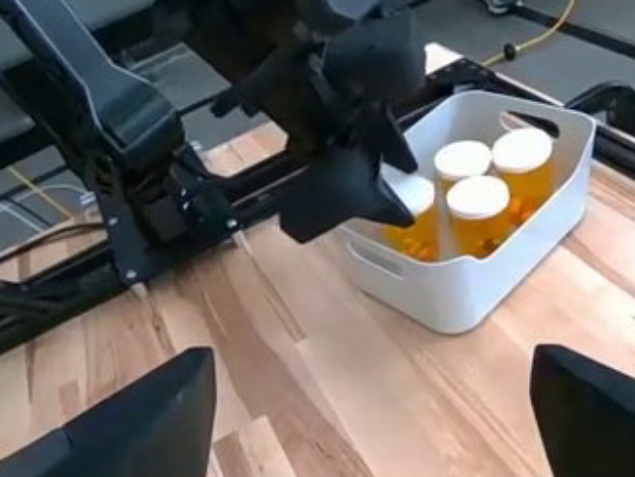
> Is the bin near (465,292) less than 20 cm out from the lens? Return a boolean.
false
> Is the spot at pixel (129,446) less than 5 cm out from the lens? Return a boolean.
false
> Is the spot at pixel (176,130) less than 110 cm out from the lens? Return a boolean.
true
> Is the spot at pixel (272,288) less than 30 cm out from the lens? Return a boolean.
false
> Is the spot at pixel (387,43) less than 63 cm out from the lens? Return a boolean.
true
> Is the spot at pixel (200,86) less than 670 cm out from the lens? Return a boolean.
true
